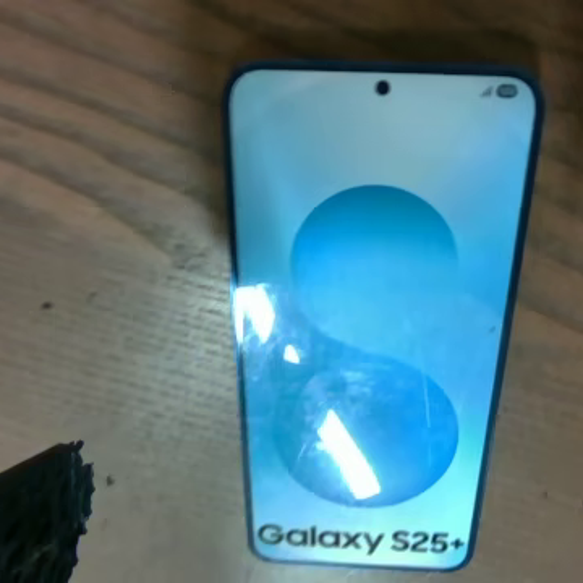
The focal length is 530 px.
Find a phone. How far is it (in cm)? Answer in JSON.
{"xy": [384, 153], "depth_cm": 12.6}
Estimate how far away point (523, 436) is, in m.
0.17
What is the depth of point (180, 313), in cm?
15.3
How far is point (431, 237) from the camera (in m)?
0.13
